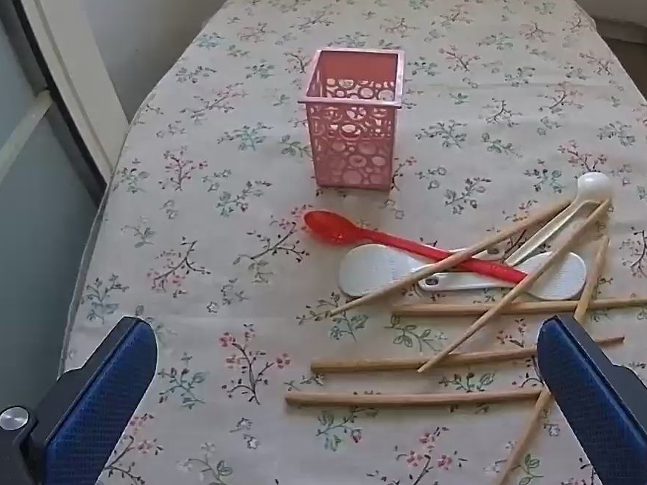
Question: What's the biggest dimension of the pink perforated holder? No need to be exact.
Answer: 12 centimeters

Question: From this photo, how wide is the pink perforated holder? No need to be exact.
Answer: 7 centimeters

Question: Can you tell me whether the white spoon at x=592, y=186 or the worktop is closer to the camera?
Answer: The white spoon

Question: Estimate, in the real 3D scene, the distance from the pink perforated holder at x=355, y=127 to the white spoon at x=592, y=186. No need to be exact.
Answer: 23 centimeters

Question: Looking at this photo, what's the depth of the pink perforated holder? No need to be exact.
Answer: 36 centimeters

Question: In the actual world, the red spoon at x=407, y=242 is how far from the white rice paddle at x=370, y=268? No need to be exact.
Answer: 4 centimeters

